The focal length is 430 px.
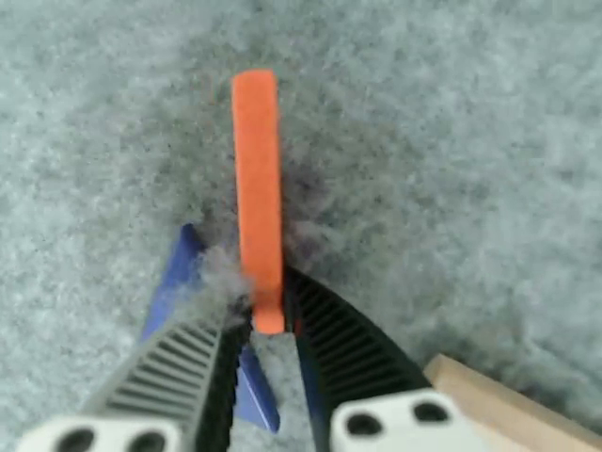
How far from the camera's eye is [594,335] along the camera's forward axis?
0.381 feet

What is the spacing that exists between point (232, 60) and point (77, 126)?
47mm

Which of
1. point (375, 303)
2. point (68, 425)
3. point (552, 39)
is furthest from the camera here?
point (375, 303)

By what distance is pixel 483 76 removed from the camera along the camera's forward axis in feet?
0.343

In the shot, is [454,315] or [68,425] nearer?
[68,425]

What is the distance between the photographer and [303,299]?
0.348 feet

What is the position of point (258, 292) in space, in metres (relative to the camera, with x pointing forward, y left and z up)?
(0.107, 0.008, -0.018)

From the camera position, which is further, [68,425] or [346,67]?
[346,67]

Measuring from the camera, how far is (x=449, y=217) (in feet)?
0.375

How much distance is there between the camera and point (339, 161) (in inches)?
4.47

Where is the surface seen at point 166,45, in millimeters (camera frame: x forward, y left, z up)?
(110, 32, 45)

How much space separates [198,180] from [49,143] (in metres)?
0.044

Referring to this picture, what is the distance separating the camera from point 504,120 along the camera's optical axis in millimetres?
106

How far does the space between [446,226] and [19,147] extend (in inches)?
4.78

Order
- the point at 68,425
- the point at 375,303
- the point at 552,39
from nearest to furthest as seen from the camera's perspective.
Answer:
the point at 68,425 < the point at 552,39 < the point at 375,303

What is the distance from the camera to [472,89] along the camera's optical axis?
0.346 ft

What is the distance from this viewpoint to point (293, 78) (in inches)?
4.30

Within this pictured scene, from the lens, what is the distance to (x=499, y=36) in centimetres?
10.2

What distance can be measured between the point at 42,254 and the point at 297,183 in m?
0.081

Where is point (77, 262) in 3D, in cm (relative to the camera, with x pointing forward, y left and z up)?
(13.0, 6.5, -1.2)

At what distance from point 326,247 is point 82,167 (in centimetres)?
7.3

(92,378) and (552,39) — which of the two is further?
(92,378)

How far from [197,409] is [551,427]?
0.091 meters
